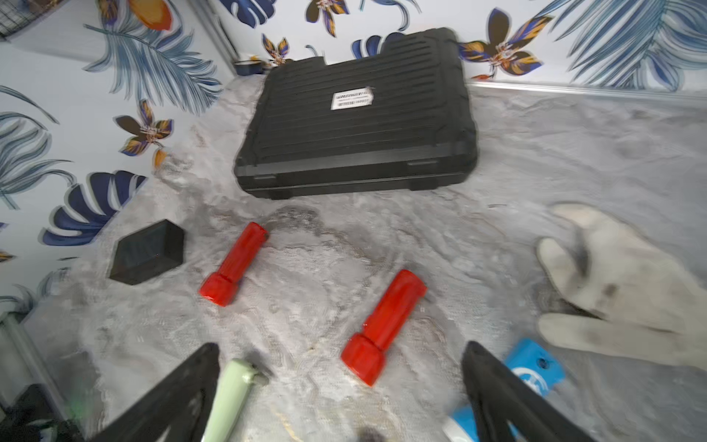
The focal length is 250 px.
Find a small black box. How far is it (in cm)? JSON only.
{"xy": [151, 251], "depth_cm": 41.1}
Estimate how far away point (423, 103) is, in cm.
36.2
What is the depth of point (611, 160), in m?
0.332
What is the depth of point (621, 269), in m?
0.244
